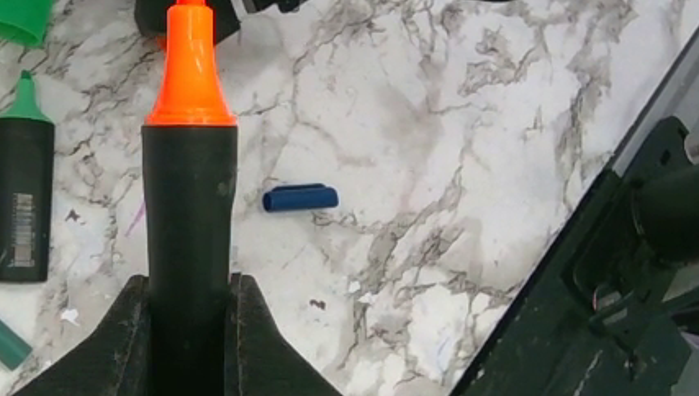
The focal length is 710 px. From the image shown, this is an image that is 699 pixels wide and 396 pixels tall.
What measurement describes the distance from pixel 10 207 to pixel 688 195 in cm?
42.3

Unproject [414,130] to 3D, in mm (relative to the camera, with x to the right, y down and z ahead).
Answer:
(39, -42, 454)

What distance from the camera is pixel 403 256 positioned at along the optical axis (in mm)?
422

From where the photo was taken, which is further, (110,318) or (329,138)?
(329,138)

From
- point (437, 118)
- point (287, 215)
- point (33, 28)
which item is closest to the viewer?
point (33, 28)

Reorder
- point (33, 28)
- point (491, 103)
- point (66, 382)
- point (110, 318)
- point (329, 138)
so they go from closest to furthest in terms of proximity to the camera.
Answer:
point (66, 382) < point (110, 318) < point (33, 28) < point (329, 138) < point (491, 103)

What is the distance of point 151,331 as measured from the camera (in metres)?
0.113

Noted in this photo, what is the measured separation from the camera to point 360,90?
43.7cm

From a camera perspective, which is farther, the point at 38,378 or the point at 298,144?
the point at 298,144

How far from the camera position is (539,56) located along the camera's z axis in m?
0.542

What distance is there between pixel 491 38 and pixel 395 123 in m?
0.120

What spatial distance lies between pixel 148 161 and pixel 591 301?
0.428m

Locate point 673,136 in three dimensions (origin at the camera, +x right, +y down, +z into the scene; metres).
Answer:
(0.245, -0.047, 0.594)

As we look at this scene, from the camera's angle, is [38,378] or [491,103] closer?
[38,378]

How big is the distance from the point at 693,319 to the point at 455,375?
0.225 metres

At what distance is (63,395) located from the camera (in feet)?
0.263

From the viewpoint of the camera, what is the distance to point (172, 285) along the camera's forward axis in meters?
0.115

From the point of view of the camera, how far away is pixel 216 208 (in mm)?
116

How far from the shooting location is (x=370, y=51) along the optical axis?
45.1cm

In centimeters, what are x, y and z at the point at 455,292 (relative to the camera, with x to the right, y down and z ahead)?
(6.1, 5.6, 43.7)

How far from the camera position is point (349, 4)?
0.451 meters

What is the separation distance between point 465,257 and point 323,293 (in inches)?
4.21

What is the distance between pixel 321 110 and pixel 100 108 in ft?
0.433
